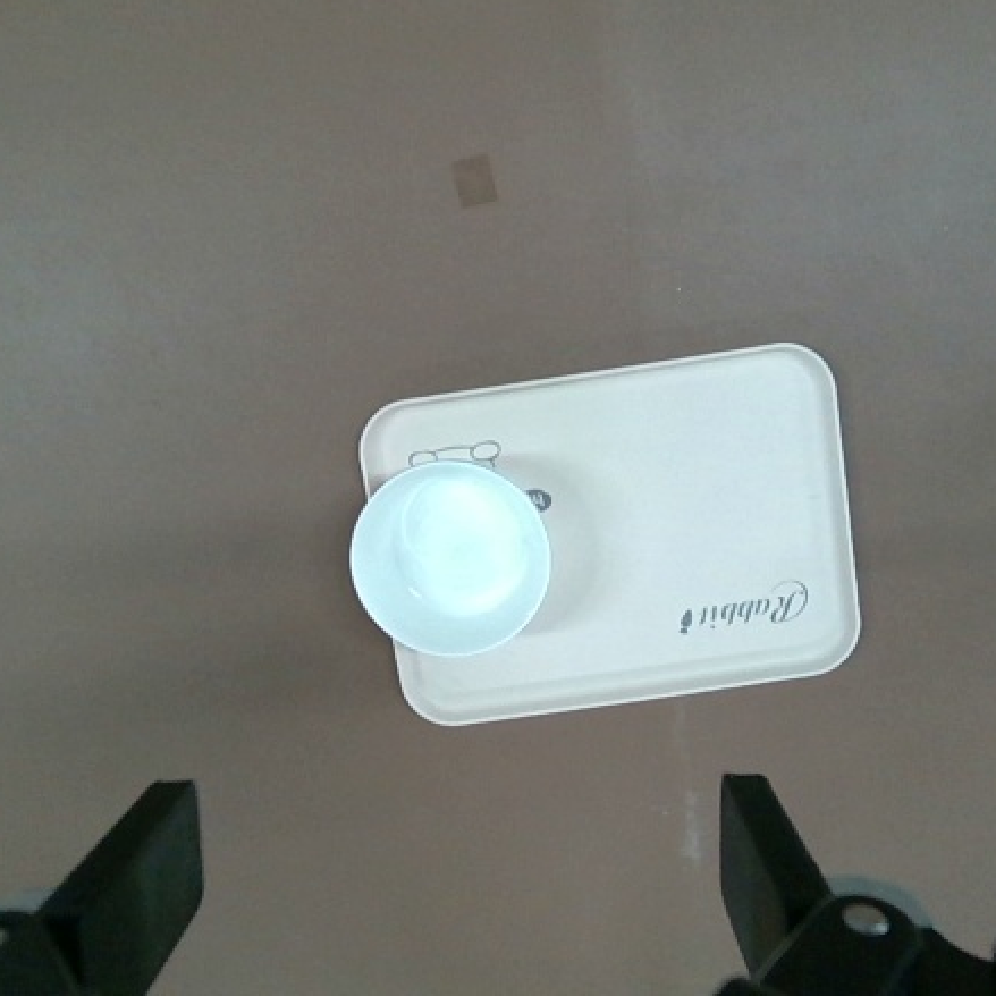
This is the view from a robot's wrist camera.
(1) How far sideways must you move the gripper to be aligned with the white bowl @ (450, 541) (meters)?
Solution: Left by 0.035 m
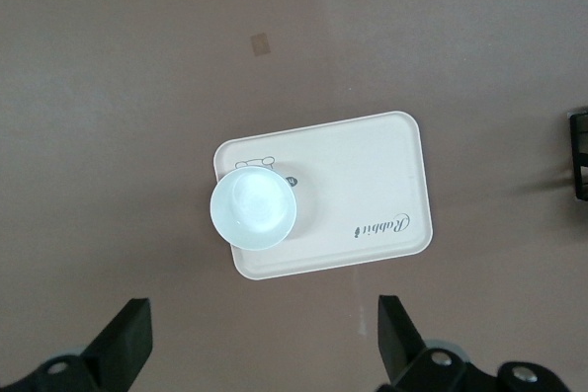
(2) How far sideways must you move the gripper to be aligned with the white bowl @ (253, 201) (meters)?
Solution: Left by 0.045 m
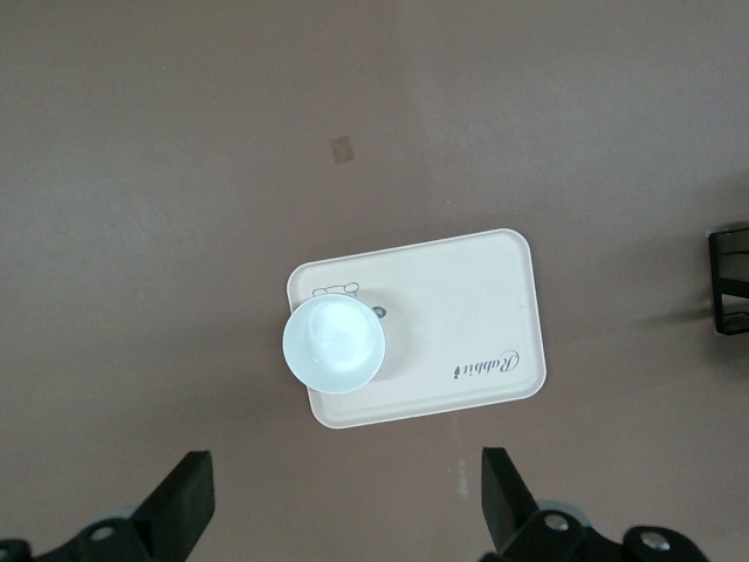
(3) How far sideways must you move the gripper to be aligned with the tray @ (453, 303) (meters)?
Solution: Right by 0.105 m
